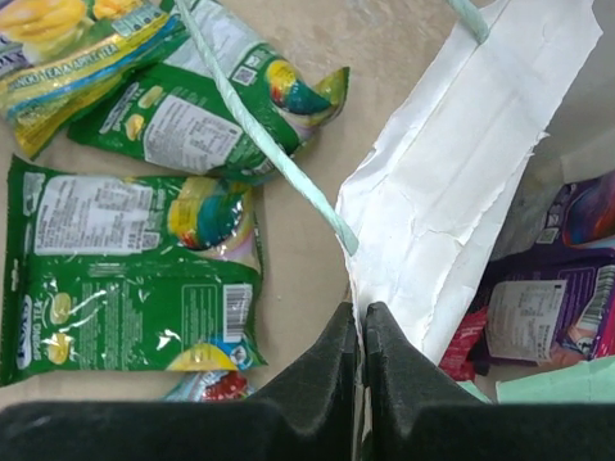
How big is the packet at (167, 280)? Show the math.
True size ≈ 14.9 cm
Opposite edges: (6, 272), (260, 285)
Apparent size = √((260 - 6)² + (285 - 272)²) = 254 px
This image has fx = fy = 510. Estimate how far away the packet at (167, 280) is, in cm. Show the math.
Depth = focal length × true size / apparent size = 510 × 14.9 / 254 = 29.9 cm
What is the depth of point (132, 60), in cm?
32.4
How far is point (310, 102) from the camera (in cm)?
32.9
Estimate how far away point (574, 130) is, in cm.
28.1
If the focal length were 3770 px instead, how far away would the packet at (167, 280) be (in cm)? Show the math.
Depth = focal length × true size / apparent size = 3770 × 14.9 / 254 = 221.2 cm
